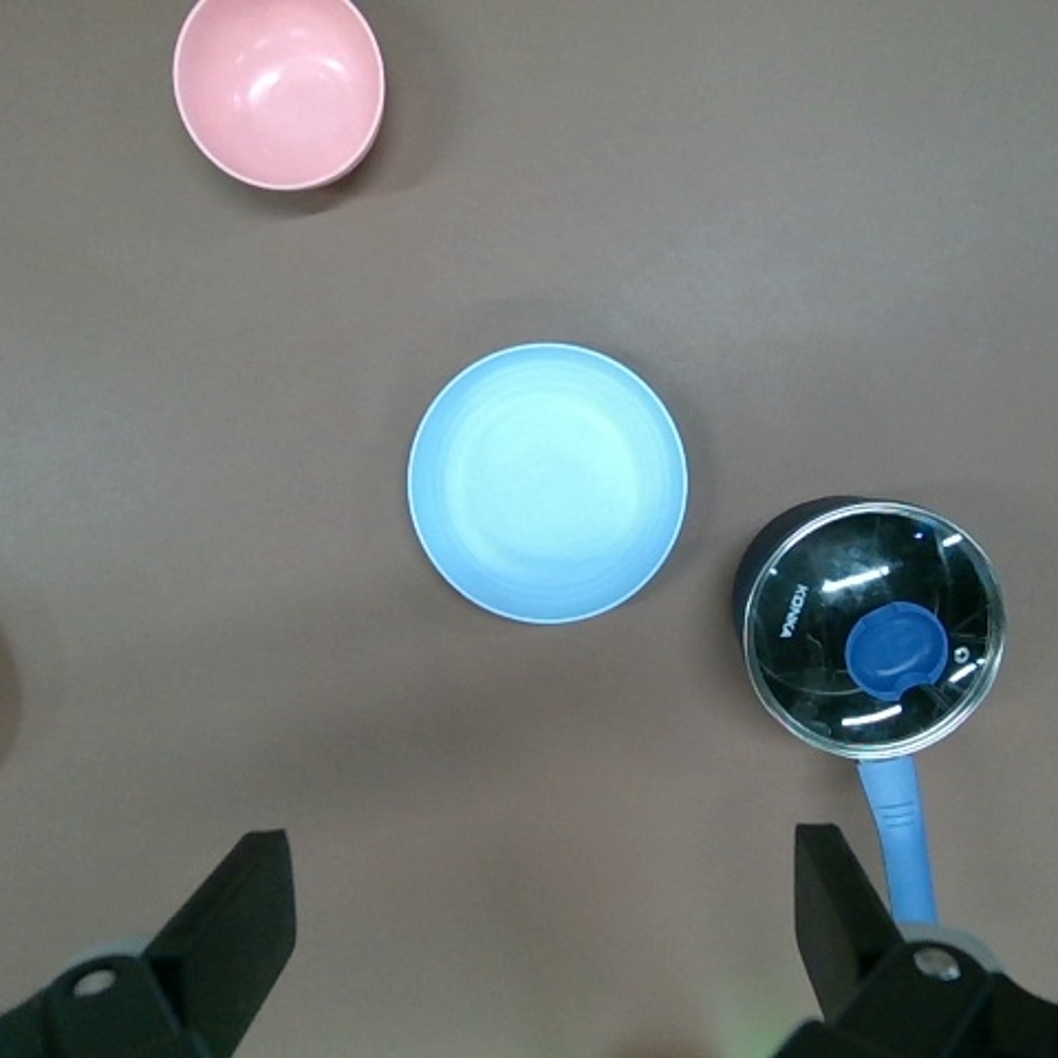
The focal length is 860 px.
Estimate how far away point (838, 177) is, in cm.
60.0
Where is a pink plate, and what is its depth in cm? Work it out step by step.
Location: (278, 78)
Edge pixels: (175, 94), (384, 94)
Size in pixels = 384 - 175 = 209 px
Actual size: about 13.3 cm
Depth = focal length * actual size / size in pixels = 860 * 13.3 / 209 = 54.7 cm
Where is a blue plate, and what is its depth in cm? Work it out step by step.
Location: (547, 472)
Edge pixels: (408, 483), (686, 483)
Size in pixels = 686 - 408 = 278 px
Actual size: about 20.0 cm
Depth = focal length * actual size / size in pixels = 860 * 20.0 / 278 = 61.9 cm
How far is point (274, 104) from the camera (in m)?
0.584
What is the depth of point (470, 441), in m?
0.626
